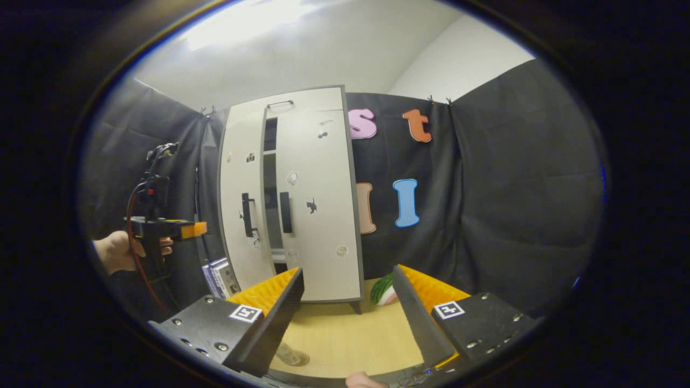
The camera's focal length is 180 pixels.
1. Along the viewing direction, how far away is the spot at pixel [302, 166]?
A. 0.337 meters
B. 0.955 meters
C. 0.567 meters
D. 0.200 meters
C
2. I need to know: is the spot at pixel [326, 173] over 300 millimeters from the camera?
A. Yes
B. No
A
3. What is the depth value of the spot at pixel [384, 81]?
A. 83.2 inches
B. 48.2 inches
A
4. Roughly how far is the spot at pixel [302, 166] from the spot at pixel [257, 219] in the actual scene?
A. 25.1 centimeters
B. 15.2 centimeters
A
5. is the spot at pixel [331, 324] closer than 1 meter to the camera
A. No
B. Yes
B
